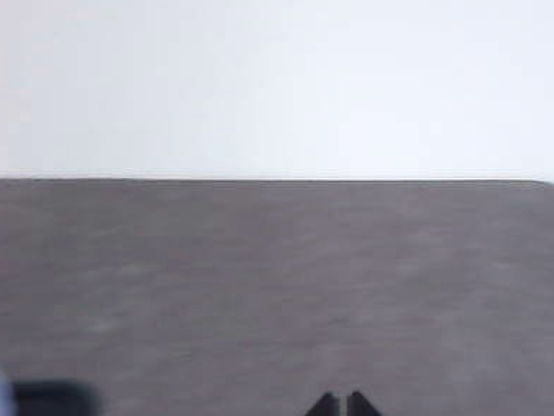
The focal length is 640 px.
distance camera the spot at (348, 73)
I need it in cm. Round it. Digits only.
75
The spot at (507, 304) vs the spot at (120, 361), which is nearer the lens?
spot at (120, 361)
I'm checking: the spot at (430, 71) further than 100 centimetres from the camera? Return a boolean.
False
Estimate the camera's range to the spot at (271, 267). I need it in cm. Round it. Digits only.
62
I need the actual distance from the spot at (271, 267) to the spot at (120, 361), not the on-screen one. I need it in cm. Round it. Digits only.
18
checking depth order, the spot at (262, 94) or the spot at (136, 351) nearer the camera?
spot at (136, 351)
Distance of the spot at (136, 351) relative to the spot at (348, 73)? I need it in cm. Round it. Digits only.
41
